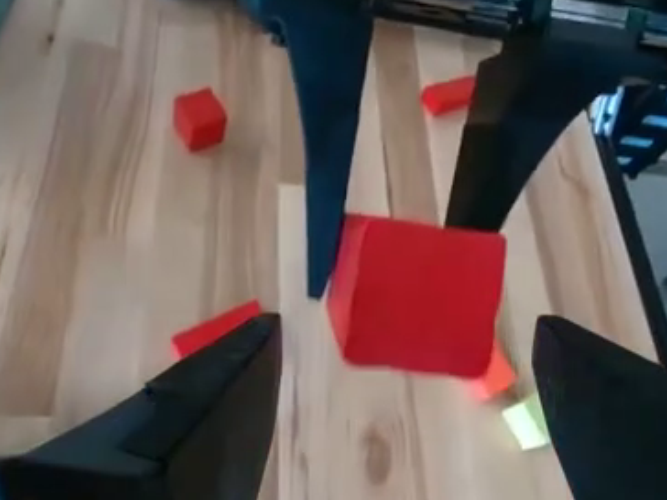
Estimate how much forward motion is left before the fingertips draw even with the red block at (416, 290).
About 0.5 inches.

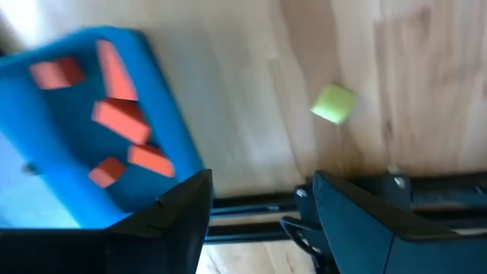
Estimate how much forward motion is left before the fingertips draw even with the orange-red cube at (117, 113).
About 6.9 inches.

